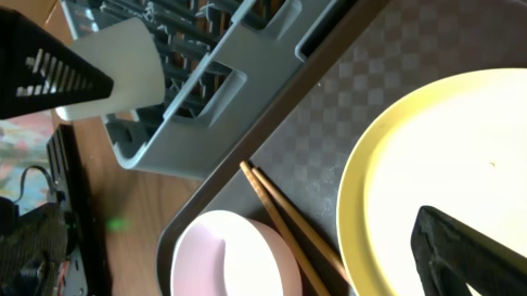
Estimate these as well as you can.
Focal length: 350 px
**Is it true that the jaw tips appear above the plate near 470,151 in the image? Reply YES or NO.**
NO.

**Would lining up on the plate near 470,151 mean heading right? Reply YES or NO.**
YES.

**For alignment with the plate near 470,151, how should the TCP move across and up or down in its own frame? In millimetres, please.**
Right: 148 millimeters, down: 46 millimeters.

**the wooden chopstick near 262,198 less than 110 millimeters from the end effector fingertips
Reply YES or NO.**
NO.

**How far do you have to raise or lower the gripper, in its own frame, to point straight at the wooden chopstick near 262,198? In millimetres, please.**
Down: 134 millimeters.

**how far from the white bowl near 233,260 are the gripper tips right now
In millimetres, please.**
256 millimeters.

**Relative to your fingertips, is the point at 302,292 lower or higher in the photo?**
Lower.

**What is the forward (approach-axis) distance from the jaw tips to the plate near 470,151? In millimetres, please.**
118 millimeters.

